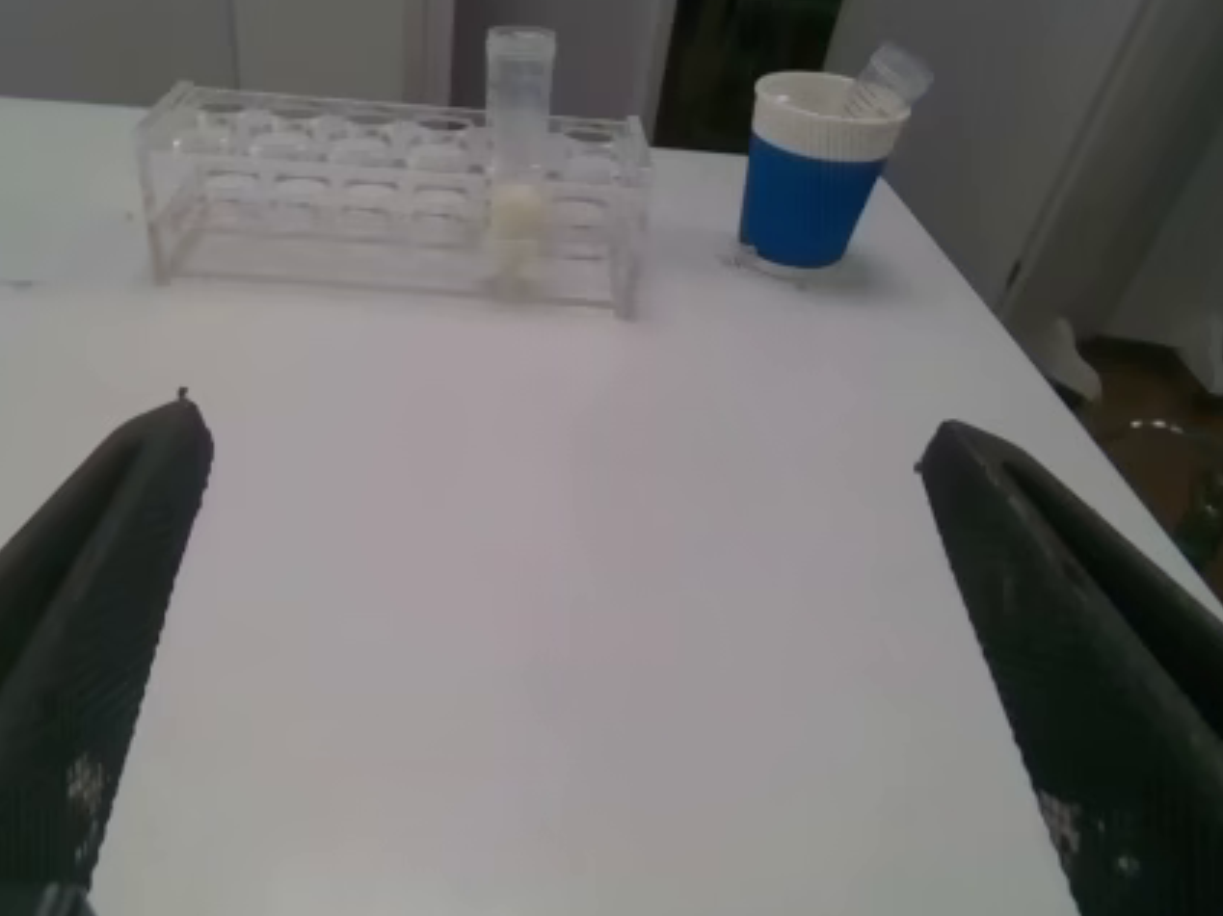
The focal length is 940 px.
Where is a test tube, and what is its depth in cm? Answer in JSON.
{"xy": [889, 85], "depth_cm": 47.2}
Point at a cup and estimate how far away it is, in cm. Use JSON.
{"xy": [819, 145], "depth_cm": 45.7}
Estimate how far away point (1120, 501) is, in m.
0.365
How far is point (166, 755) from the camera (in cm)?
25.6
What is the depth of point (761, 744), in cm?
27.2
